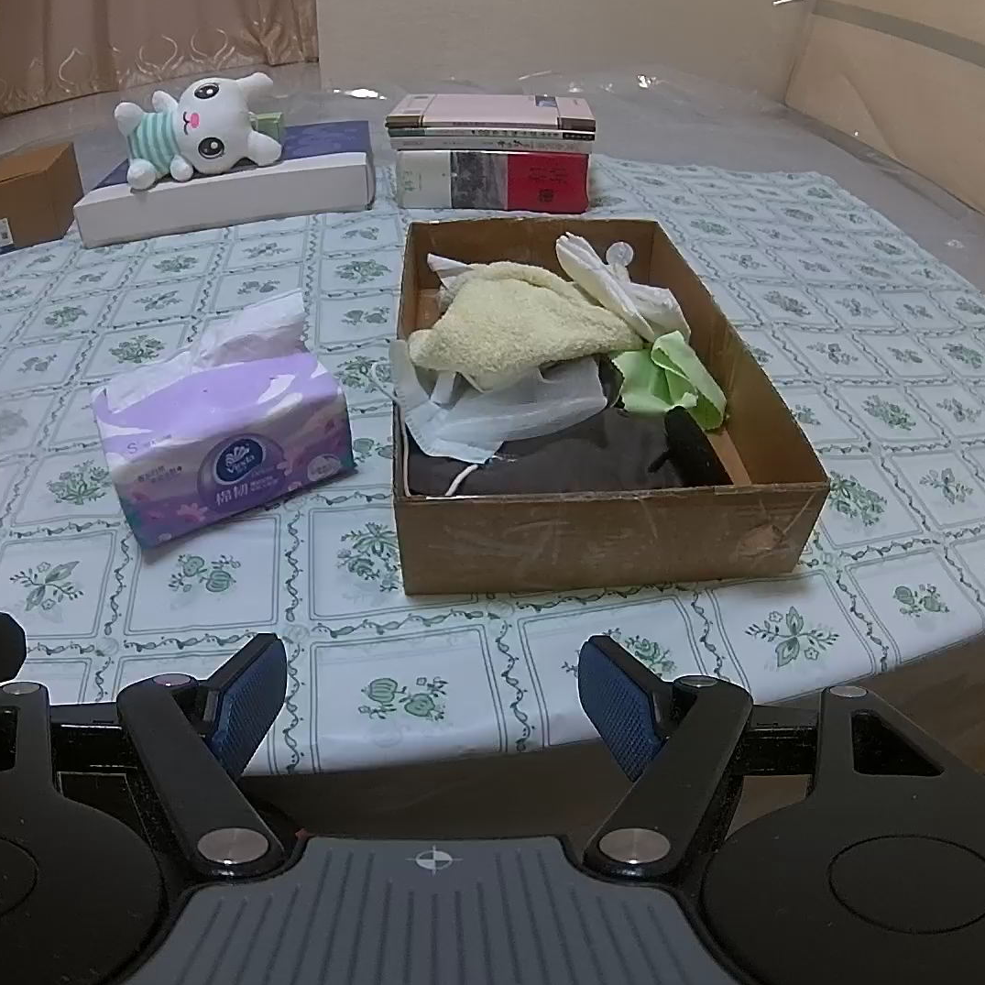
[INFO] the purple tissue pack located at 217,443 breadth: 7.9 cm.
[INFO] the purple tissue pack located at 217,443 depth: 33.8 cm.
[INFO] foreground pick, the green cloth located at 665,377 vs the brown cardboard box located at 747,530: The brown cardboard box.
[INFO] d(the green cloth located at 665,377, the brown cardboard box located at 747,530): 13.3 cm.
